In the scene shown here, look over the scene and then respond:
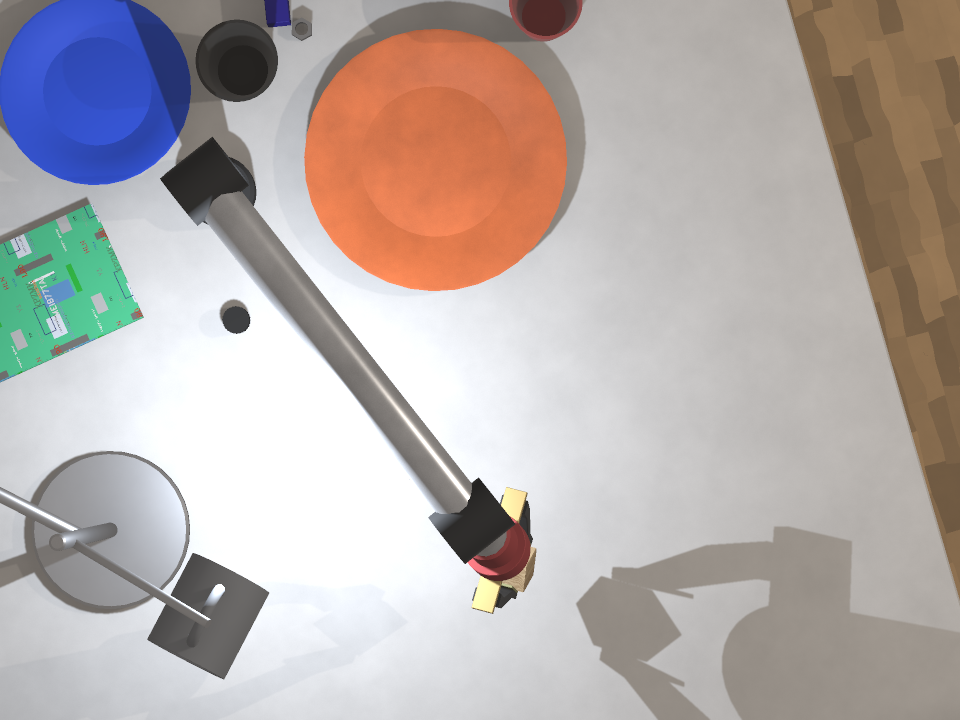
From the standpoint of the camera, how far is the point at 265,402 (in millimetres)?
3324

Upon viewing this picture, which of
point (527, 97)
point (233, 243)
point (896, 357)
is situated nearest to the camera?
point (233, 243)

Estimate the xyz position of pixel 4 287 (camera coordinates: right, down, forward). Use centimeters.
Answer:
(-46.5, -7.1, 331.8)

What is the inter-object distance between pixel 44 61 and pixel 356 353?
1.919ft

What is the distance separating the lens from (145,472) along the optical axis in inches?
130.25

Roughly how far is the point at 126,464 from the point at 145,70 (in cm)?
38.7

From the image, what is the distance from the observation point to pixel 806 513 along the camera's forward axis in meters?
3.321

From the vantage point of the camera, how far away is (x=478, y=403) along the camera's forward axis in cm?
332.4

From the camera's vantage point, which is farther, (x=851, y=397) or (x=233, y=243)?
(x=851, y=397)

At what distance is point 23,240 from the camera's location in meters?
3.319

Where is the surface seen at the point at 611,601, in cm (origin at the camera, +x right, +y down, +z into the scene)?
(12.9, 23.6, 331.9)

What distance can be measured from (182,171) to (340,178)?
1.437 ft

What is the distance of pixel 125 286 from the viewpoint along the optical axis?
331.8 cm

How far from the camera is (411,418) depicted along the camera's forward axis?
2.942 m

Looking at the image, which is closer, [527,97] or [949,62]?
[527,97]

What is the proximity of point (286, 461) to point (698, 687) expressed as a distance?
45.9 cm

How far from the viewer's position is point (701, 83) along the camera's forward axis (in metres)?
3.332
